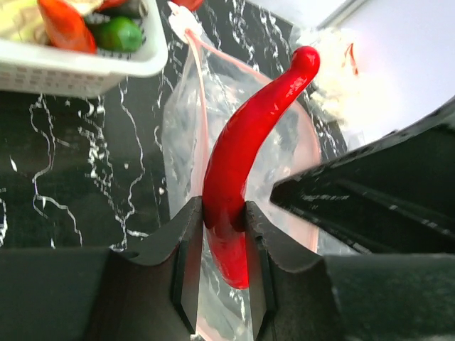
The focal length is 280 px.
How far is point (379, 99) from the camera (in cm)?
67.1
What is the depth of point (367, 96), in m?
0.662
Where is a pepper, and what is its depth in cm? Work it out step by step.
Position in the image: (68, 33)
Edges: (47, 34), (82, 19)
Size in pixels = √((82 - 47)² + (34 - 19)²) = 38 px
Physical size ≈ 2.6 cm
Depth = focal length · physical size / size in pixels = 280 · 2.6 / 38 = 19.2 cm
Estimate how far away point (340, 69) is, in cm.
68.7
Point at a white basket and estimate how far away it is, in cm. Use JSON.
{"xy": [72, 79], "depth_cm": 25.3}
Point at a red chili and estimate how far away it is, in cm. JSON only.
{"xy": [244, 134], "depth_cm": 11.0}
